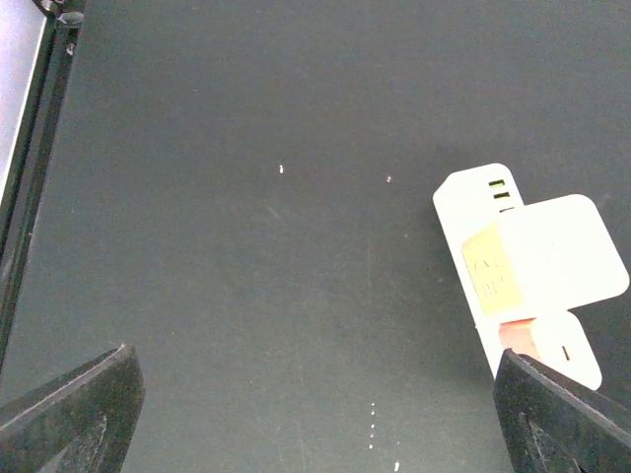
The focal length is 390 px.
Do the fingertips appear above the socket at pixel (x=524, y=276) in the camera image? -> No
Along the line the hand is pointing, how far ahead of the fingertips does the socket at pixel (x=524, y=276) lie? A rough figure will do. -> Approximately 10 cm
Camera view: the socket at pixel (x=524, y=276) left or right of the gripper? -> Right
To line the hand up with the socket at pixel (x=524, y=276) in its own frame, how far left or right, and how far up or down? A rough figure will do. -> Right: 10 cm and down: 3 cm
